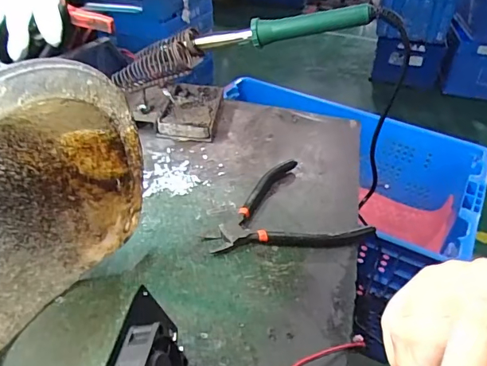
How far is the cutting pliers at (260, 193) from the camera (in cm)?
42.2
